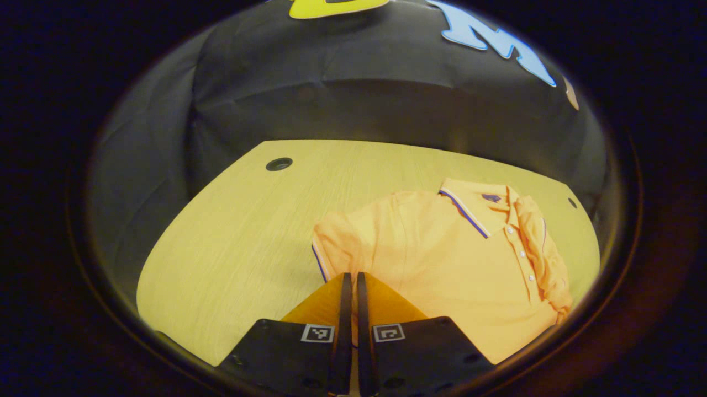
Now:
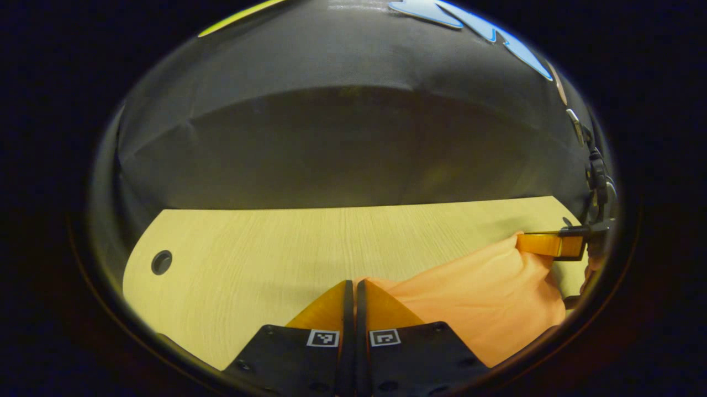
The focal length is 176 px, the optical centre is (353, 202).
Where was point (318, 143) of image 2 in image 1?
[408, 106]
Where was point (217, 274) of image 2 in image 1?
[343, 161]
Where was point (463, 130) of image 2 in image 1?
[483, 111]
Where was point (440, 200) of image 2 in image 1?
[470, 151]
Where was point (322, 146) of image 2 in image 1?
[410, 108]
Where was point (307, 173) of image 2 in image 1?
[399, 121]
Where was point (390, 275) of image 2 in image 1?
[440, 171]
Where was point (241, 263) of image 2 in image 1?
[359, 157]
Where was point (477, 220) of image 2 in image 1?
[493, 167]
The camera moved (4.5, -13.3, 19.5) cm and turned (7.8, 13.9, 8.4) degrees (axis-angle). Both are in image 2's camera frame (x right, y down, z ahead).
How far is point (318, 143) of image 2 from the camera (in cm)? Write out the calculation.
Match in image 1: (408, 106)
Lens distortion: too large to triangulate
Estimated depth ≈ 19.8 cm
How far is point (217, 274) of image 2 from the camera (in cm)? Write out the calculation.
Match in image 1: (343, 161)
Lens distortion: too large to triangulate
Estimated depth ≈ 14.4 cm
